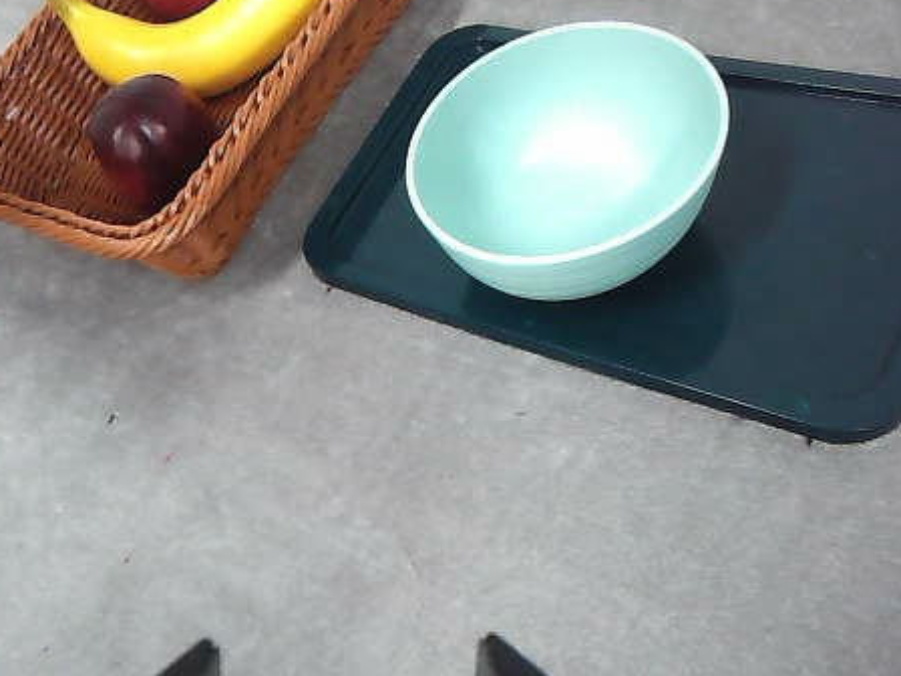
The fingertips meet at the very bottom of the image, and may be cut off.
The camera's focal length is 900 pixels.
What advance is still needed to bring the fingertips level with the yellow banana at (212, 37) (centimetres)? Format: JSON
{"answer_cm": 41}
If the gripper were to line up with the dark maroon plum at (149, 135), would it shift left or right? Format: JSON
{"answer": "left"}
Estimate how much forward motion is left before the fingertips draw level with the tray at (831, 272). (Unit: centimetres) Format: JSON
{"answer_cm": 24}
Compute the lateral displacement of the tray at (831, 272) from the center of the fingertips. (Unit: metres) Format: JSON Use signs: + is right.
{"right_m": 0.18}
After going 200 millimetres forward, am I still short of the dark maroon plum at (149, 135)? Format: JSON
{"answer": true}
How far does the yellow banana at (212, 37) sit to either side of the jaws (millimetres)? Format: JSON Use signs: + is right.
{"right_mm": -68}
